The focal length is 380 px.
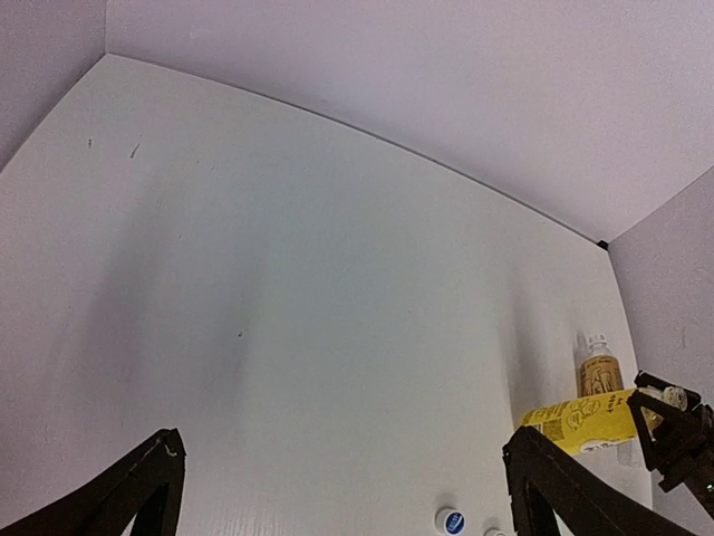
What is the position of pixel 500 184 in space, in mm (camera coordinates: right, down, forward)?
(303, -151, 697)

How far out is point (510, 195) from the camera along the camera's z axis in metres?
0.722

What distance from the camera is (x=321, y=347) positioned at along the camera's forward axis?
1.250 ft

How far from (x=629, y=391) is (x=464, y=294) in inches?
10.01

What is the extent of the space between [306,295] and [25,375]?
0.300 m

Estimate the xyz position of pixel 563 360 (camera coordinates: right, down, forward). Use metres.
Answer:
(0.344, 0.155, 0.521)

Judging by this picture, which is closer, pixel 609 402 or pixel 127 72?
pixel 609 402

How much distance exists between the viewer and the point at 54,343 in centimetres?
27.1

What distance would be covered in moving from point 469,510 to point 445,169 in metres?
0.524

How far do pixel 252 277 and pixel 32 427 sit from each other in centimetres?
26.8

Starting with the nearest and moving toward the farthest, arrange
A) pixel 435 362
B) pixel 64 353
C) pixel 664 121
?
1. pixel 64 353
2. pixel 435 362
3. pixel 664 121

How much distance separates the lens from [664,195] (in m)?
0.644

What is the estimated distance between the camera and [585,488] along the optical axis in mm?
56

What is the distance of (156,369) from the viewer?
1.000 feet

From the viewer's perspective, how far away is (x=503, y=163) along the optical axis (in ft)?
2.147

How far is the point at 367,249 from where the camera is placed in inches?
18.52

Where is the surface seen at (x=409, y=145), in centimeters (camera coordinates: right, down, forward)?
(11.3, -20.5, 64.6)

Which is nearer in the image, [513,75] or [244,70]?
[513,75]

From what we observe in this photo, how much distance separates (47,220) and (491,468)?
57.3cm

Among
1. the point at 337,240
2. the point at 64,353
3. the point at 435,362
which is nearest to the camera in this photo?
the point at 64,353

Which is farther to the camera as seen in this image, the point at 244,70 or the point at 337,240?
the point at 244,70

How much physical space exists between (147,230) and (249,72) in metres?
0.325

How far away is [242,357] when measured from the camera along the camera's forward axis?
343 mm
